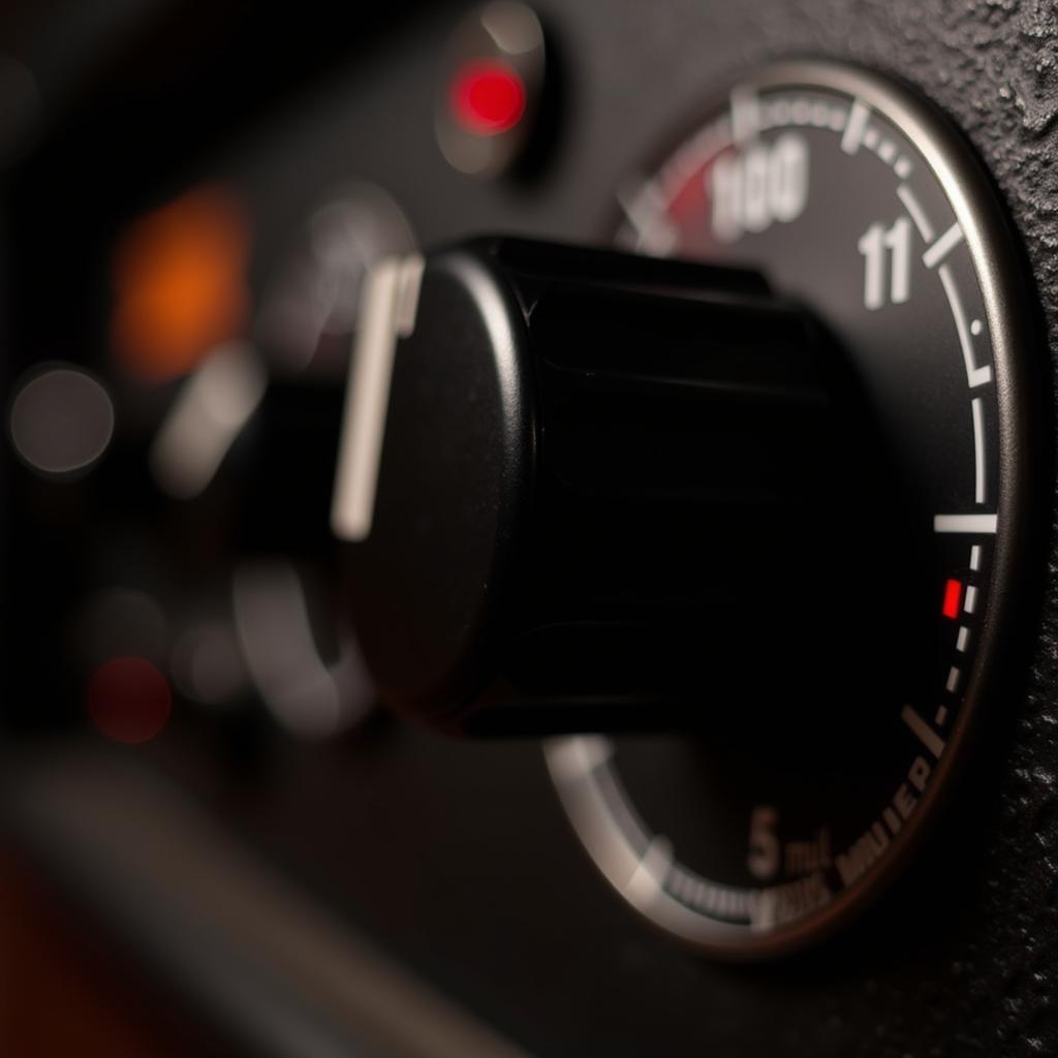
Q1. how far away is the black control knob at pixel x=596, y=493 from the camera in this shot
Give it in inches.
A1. 2.7 in

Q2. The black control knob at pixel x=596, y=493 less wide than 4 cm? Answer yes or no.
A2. yes

